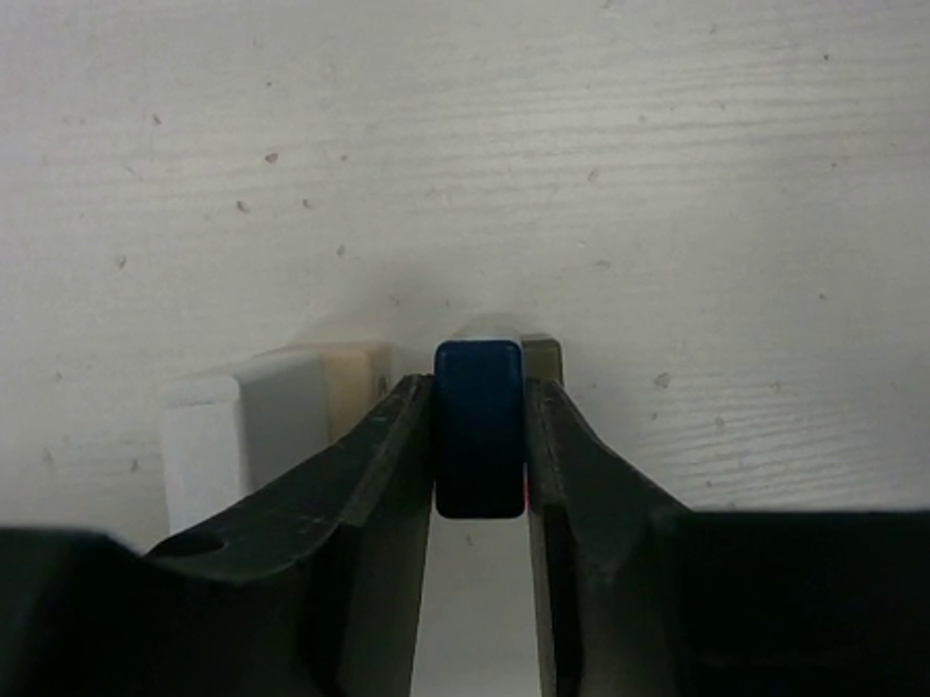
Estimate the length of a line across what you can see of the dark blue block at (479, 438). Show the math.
True size: about 3.2 cm
Edge pixels: (479, 341), (479, 519)
Apparent size = 519 - 341 = 178 px
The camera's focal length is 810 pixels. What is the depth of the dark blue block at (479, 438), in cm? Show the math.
Distance from the camera = focal length * true size / apparent size = 810 * 3.2 / 178 = 14.6 cm
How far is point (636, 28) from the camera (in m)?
0.22
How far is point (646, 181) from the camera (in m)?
0.22
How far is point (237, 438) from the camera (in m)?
0.14
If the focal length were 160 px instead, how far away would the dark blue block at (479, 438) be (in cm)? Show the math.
Distance from the camera = focal length * true size / apparent size = 160 * 3.2 / 178 = 2.9 cm
